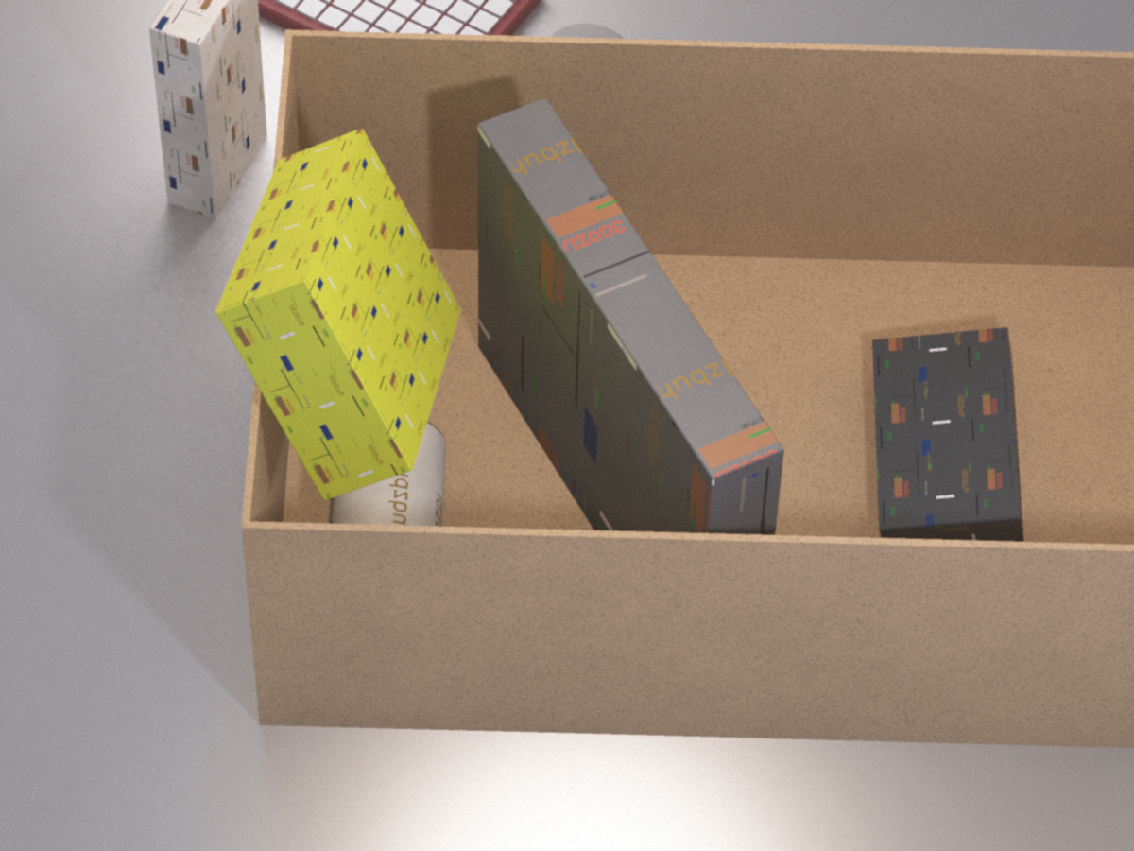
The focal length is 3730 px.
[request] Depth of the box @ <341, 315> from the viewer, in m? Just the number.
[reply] 2.24
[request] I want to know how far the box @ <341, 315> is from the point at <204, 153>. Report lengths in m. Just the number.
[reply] 0.39
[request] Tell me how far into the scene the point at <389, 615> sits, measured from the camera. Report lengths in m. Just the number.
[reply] 2.29
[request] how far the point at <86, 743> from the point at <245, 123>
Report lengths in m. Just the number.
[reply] 0.49
